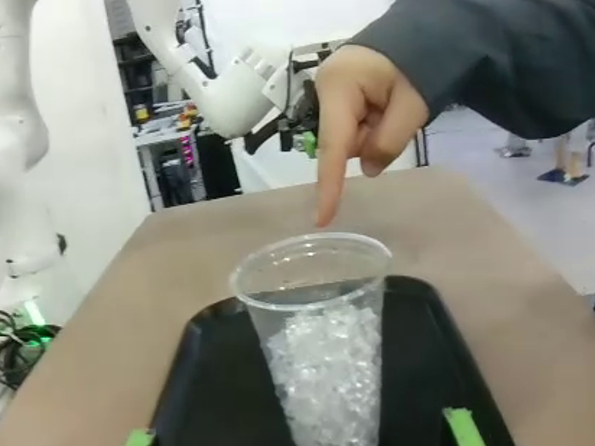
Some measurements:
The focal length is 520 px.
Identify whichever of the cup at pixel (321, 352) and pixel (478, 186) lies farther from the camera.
pixel (478, 186)

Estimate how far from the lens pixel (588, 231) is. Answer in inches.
107.9

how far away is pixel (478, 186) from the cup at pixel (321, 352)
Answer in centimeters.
357.9

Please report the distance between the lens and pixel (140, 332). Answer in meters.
0.549

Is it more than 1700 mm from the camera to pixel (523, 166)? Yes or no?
Yes

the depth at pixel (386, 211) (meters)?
0.785

